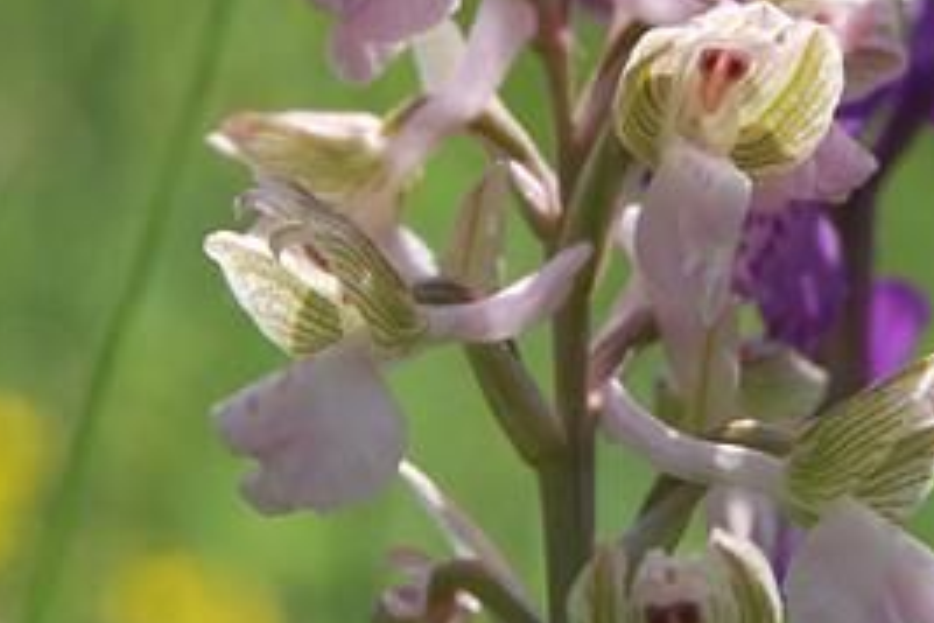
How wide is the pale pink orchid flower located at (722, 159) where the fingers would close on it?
11 millimetres.

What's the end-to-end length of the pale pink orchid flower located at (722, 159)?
18 millimetres.

